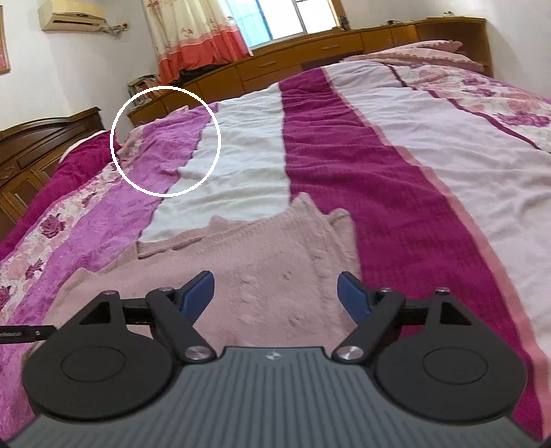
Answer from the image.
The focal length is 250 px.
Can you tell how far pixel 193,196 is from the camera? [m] 0.488 metres
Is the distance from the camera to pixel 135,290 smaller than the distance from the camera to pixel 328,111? Yes
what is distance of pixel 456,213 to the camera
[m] 0.214 metres
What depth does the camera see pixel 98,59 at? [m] 1.757 metres
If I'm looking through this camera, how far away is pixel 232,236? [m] 0.317 metres
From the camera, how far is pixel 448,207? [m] 0.224 metres
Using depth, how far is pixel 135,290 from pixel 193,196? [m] 0.236 metres
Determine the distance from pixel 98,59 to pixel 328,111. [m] 2.551 metres
